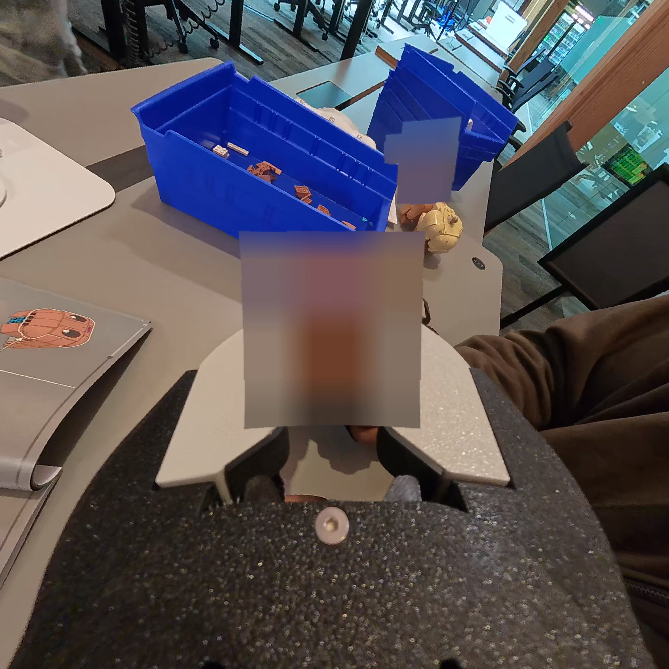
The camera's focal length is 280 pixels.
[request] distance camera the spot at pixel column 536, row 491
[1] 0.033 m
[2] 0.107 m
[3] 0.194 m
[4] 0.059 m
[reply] [4]
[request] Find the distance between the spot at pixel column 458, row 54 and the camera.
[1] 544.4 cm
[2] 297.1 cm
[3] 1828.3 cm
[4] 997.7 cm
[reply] [2]
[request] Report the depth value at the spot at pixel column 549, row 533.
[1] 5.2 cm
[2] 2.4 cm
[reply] [1]
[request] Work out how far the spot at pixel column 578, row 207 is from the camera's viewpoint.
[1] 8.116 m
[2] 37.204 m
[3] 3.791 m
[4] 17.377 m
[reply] [3]
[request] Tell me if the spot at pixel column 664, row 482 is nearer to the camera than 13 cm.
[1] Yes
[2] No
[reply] [2]
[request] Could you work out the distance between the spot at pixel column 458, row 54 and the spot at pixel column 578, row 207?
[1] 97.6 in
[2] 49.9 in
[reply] [1]
